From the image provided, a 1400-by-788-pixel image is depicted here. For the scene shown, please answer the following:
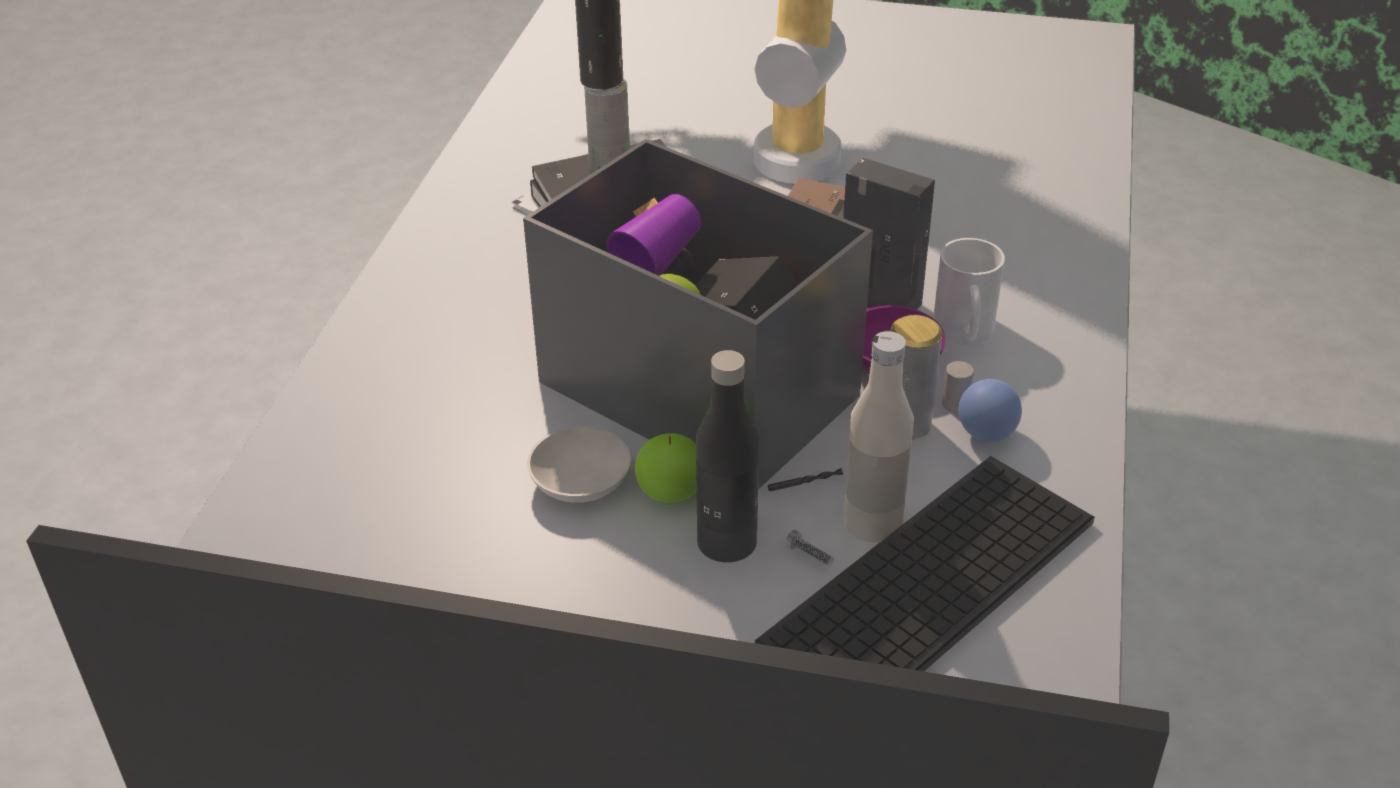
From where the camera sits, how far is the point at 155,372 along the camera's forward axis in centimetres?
315.0

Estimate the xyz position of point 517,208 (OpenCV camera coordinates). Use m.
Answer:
(-0.237, -0.241, 2.012)

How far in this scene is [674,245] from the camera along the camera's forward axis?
1608 mm

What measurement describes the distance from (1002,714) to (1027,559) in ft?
1.127

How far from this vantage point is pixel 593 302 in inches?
63.02

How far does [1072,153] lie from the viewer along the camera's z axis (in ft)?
6.922

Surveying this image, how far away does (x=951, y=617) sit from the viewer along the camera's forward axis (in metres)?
1.446

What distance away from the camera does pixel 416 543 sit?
154.9 cm

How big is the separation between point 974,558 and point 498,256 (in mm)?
750

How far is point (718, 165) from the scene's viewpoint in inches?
82.42

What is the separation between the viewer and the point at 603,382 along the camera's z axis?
1.664 m

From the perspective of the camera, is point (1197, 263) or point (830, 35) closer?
point (830, 35)

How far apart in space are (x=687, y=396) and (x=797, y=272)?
200 millimetres

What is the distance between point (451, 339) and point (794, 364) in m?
0.458

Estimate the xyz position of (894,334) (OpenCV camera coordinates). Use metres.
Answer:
(0.179, -0.055, 1.428)

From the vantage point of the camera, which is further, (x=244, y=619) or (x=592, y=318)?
(x=592, y=318)
